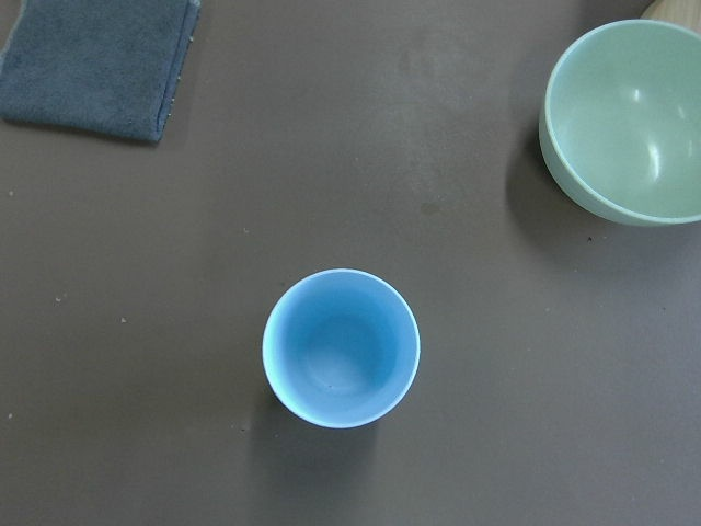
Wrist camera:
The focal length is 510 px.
**I need the width of the light blue cup at (x=341, y=347).**
about 0.08 metres

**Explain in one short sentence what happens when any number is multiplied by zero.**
The result is always zero.

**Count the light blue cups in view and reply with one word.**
One

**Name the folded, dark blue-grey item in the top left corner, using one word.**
Cloth

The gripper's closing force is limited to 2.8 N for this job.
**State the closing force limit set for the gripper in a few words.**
2.8 N

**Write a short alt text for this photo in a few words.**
Blue cup, green bowl and folded cloth

